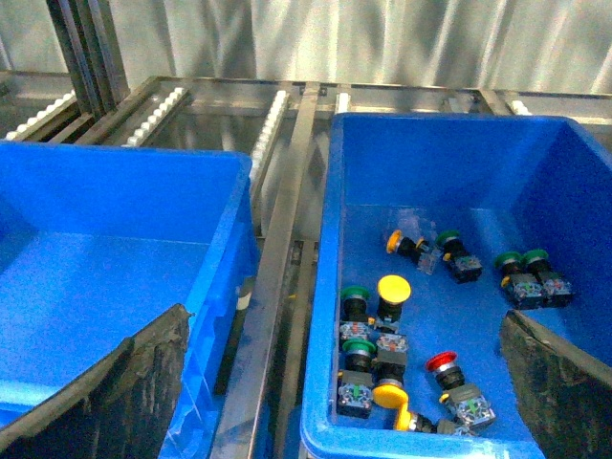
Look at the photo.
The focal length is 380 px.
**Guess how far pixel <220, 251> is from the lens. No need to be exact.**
Around 0.36 meters.

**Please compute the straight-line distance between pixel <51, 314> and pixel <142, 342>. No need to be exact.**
Just about 0.53 meters.

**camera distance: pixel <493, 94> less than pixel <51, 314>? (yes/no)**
No

